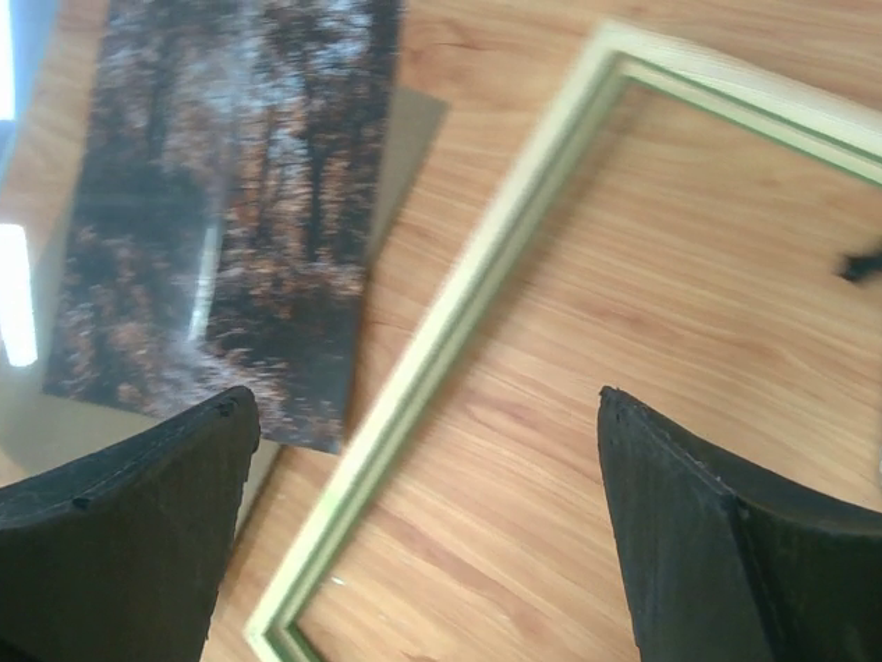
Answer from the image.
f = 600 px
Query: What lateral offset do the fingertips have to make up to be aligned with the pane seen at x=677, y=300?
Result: Should be 12.9 cm to the right.
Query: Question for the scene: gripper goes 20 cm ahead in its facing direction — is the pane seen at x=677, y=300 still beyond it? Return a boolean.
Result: false
